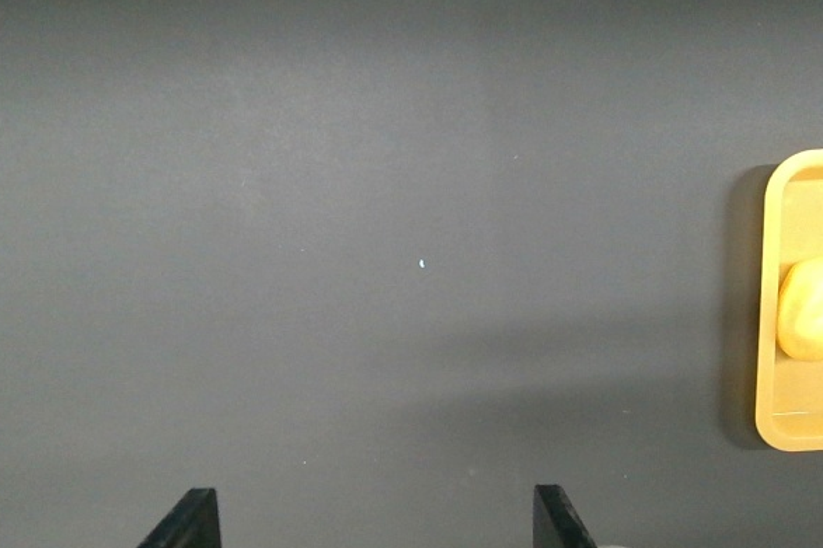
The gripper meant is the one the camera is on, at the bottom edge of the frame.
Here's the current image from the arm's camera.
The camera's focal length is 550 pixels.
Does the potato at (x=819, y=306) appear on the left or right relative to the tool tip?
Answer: right
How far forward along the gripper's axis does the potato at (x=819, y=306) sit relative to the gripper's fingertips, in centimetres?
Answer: 27.9 cm
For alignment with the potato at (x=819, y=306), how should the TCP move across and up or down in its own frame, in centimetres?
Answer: right: 34.1 cm and up: 4.7 cm
